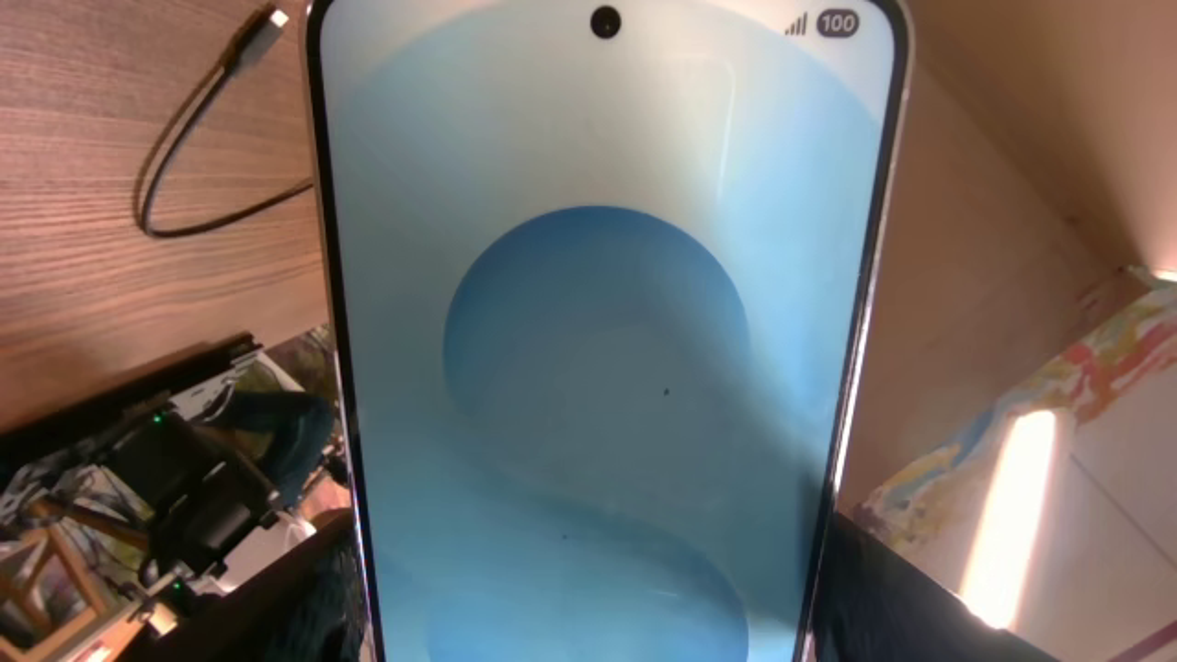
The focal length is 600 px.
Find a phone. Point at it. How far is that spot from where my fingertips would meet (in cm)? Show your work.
Where the fingertips would meet: at (583, 544), depth ≈ 9.5 cm
Phone: at (602, 164), depth ≈ 7.5 cm
Forward = object depth − fingertip depth = 7.5 − 9.5 = -2.0 cm
Right of the fingertips ≈ 0.3 cm
Down from the fingertips ≈ -5.5 cm
Total distance = √(forward² + right² + down²) = √((-2.0)² + 0.3² + (-5.5)²) = 5.9 cm
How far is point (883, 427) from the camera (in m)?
0.932
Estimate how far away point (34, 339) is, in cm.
34.2
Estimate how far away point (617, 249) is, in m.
0.079
